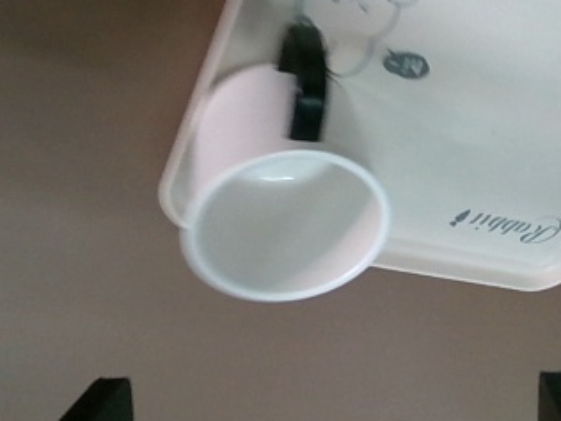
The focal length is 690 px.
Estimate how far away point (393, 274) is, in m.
0.479
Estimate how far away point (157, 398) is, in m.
0.495
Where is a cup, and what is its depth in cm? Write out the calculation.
Pixel: (290, 219)
Endpoints: (209, 95), (324, 291)
Size in pixels = sqrt((324 - 209)^2 + (291 - 95)^2) = 227 px
Real size ≈ 11.6 cm
Distance from the camera = focal length * real size / size in pixels = 690 * 11.6 / 227 = 35.3 cm
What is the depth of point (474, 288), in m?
0.510
